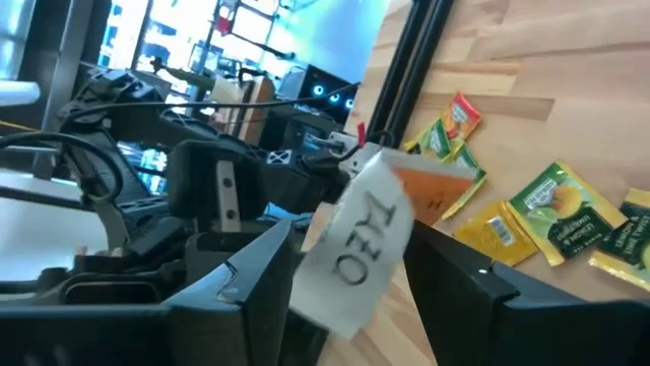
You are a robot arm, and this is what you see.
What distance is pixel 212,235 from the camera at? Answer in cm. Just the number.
15.9
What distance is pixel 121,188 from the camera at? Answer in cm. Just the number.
29.3
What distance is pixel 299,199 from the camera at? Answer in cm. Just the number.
46.7
